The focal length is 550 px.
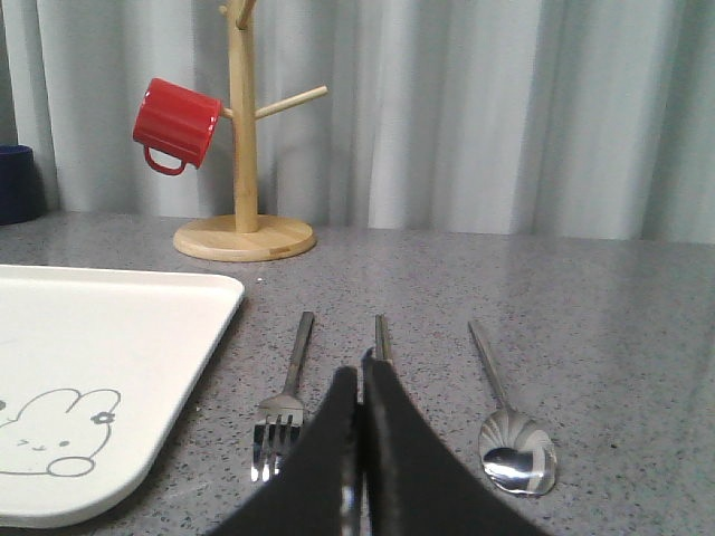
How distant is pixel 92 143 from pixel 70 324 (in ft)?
1.181

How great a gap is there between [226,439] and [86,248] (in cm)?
35.4

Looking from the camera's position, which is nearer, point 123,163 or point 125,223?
point 125,223

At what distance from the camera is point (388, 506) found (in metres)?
0.068

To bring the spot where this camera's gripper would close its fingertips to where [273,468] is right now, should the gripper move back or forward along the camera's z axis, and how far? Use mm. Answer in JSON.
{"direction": "forward", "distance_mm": 141}

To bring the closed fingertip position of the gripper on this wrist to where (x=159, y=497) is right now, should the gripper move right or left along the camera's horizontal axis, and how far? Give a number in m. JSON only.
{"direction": "left", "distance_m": 0.087}

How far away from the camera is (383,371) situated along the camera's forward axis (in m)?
0.109

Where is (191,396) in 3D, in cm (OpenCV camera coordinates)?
(-9.2, 8.0, 31.3)

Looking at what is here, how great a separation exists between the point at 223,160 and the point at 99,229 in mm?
163

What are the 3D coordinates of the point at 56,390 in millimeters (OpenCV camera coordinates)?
(-167, 76, 311)

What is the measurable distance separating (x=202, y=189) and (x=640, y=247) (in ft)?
1.735

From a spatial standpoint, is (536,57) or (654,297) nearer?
(654,297)

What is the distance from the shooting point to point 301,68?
62.4 cm

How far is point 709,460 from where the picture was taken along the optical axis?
27.9 cm

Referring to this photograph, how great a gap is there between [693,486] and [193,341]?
11.59 inches

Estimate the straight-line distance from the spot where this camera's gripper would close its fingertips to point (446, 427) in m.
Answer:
0.195

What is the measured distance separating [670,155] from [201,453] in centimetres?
61.9

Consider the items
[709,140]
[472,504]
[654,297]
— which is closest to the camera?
[472,504]

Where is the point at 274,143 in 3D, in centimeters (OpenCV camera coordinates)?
(-9.5, -13.3, 65.6)

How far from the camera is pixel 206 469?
25.7 centimetres

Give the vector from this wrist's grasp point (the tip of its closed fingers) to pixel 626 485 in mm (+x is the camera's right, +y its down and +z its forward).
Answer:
(124, 76, 143)

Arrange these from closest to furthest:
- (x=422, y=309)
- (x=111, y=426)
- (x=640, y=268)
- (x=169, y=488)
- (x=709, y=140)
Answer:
(x=169, y=488)
(x=111, y=426)
(x=422, y=309)
(x=640, y=268)
(x=709, y=140)

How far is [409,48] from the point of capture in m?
0.606

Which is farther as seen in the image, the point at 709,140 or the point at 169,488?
the point at 709,140

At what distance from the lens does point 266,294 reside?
1.512 feet

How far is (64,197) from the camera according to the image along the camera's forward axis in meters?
0.684

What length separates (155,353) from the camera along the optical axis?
13.99 inches
